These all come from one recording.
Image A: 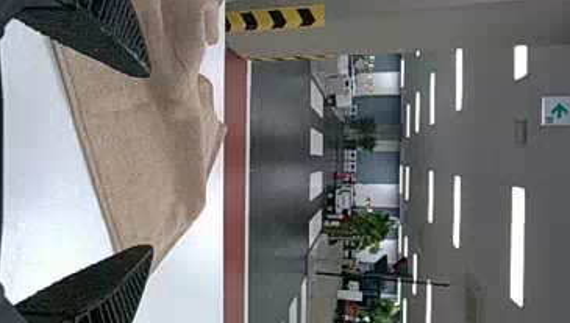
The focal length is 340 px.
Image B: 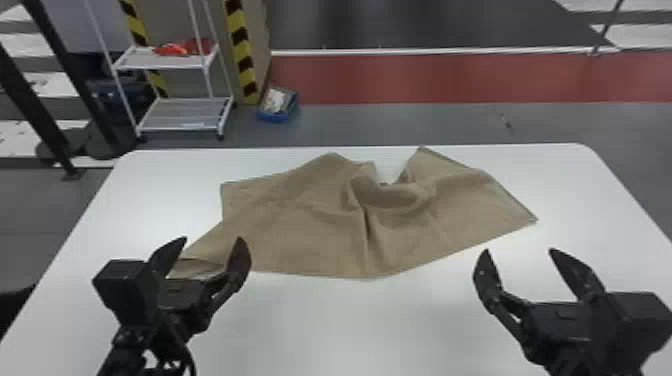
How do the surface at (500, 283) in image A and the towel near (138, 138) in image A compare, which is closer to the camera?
Going with the towel near (138, 138) in image A.

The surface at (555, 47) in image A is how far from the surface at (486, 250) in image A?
That's roughly 2.78m.

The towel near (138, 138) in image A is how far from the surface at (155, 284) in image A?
It comes to 0.19m.

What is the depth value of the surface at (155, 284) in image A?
Somewhere near 0.42m.

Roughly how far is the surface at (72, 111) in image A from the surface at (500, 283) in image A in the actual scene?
Around 4.97m.

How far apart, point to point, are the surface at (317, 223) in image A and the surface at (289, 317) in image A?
roughly 2.97m

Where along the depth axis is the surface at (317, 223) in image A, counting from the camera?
I'd say 7.62m.

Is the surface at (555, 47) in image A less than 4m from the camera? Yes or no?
yes

